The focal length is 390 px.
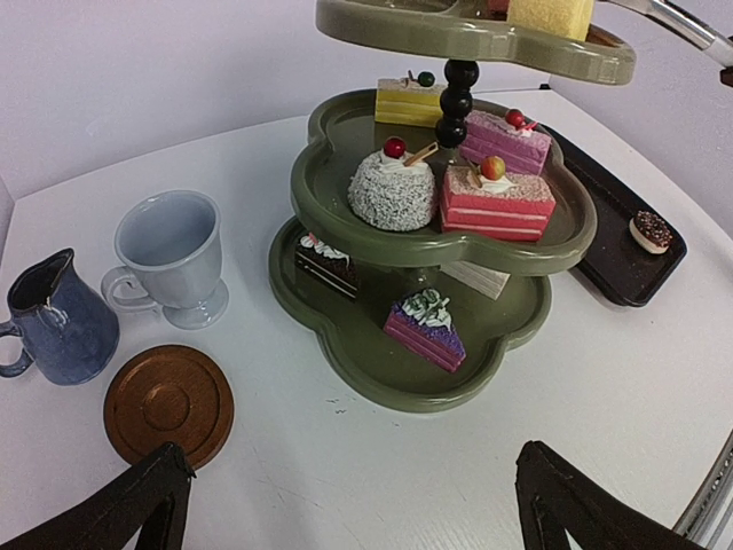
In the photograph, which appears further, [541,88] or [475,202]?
[541,88]

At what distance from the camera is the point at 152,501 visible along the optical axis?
71mm

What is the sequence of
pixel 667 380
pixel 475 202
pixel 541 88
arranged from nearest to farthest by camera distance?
pixel 475 202 → pixel 667 380 → pixel 541 88

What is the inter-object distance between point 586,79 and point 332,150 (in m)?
0.19

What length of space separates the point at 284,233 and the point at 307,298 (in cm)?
7.7

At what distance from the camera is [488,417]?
29.1 centimetres

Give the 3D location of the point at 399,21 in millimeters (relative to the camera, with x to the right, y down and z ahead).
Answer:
(18, -102, 138)

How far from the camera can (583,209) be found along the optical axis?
0.792 feet

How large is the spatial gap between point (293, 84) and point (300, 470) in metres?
0.54

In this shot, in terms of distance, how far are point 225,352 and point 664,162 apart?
89.8cm

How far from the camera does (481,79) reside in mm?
732

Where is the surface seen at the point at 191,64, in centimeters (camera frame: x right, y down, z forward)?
(-22.9, -28.4, 46.0)

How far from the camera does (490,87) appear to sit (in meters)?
0.76

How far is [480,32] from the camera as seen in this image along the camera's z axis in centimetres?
13.5

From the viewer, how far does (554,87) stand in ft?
2.74

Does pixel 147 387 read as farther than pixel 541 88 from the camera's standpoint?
No

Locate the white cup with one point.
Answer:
(172, 258)

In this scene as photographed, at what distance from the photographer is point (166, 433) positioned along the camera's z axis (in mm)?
253

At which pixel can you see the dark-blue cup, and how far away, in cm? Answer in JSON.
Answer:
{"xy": [57, 321], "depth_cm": 24.0}

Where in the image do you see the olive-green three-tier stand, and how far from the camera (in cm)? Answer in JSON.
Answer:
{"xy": [332, 224], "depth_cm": 21.4}

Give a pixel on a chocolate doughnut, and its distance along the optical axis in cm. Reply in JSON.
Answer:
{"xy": [653, 232], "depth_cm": 43.0}
